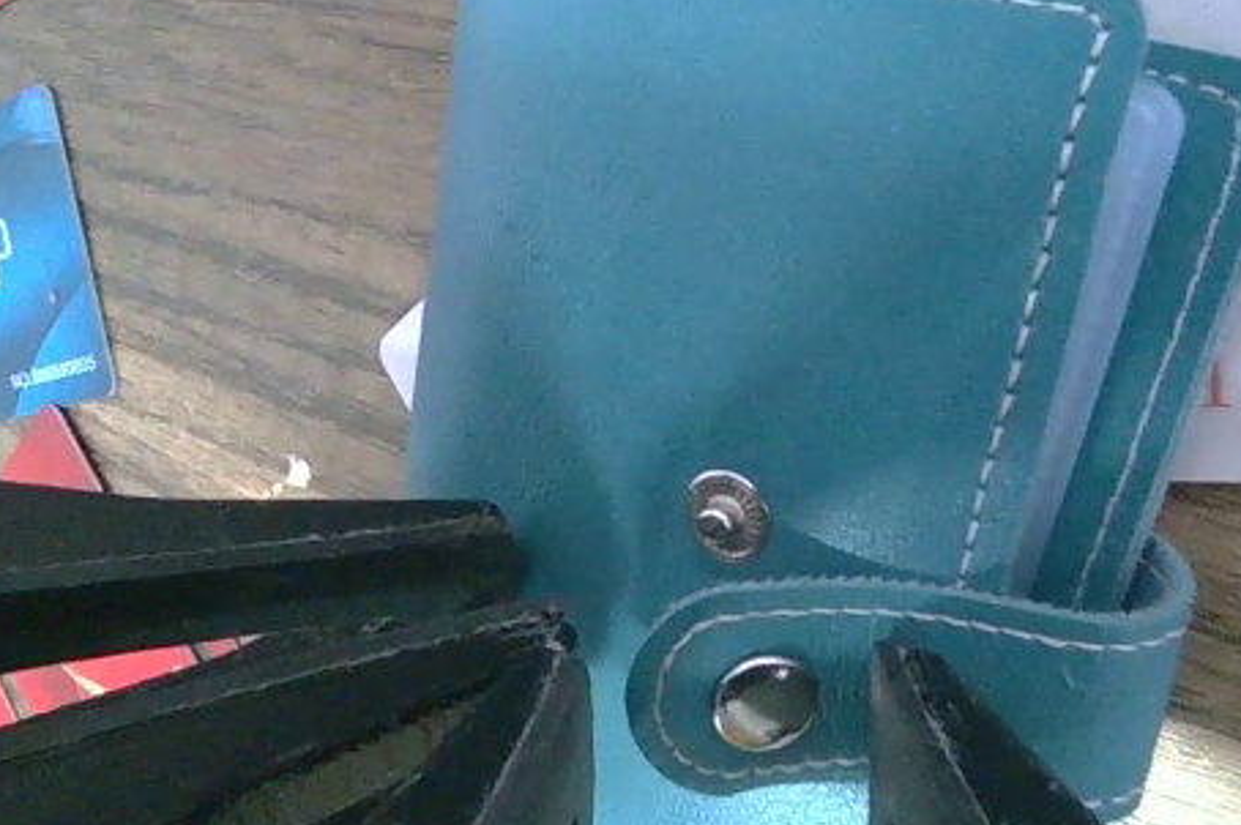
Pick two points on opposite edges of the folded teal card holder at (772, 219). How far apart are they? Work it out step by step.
Physical span ≈ 7.9 cm
Opposite edges: (412, 407), (1158, 505)
Apparent span = √((1158 − 412)² + (505 − 407)²) = 752 px
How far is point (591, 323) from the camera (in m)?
0.103
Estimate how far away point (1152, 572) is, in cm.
9.5
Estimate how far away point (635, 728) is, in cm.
9.6
